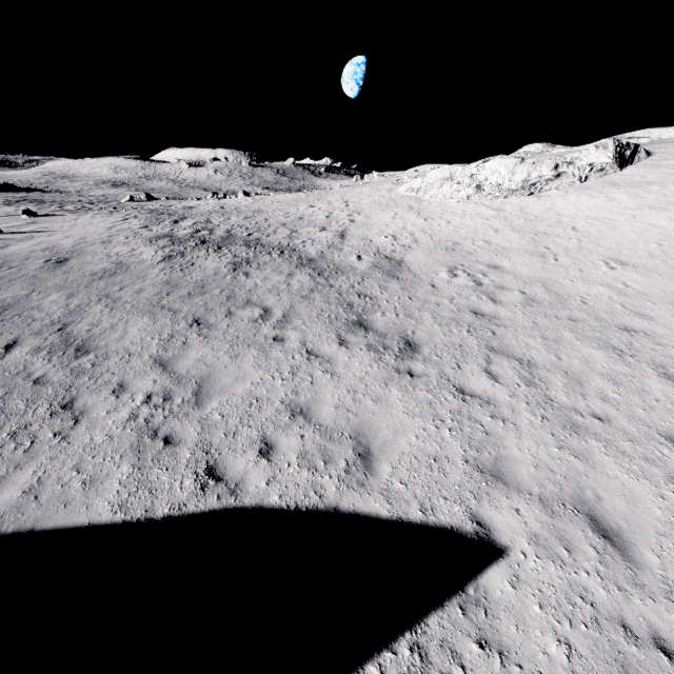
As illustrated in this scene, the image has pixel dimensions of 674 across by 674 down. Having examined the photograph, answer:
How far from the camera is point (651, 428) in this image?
7148 mm

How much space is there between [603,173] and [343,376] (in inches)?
915

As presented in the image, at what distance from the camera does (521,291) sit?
1231cm

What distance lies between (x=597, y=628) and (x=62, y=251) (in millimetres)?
22563

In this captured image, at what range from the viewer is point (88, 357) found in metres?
9.03

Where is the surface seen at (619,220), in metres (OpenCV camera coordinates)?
(13.57, -5.58, 16.17)

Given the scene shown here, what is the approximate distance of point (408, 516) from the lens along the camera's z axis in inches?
224

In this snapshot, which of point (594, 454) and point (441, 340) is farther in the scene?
point (441, 340)

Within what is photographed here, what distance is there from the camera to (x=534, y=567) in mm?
5023

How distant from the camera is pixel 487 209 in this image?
21.3 metres

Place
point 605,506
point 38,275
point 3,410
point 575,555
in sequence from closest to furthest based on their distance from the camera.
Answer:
point 575,555 → point 605,506 → point 3,410 → point 38,275

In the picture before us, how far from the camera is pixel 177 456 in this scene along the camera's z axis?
21.6 ft

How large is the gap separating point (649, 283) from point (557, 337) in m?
5.10

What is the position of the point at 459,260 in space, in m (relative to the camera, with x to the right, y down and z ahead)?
(5.53, -3.44, 15.18)

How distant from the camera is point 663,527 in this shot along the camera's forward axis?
546 centimetres

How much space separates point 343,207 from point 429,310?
19.1 m

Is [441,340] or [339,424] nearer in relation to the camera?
[339,424]

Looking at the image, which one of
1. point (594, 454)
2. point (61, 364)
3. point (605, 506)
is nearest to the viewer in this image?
point (605, 506)

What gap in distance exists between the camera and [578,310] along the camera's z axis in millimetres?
10961

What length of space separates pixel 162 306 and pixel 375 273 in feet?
27.4

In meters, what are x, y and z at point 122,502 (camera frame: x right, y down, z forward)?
(-3.67, 2.84, 5.78)

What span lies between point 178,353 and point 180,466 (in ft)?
12.5

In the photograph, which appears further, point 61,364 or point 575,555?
point 61,364
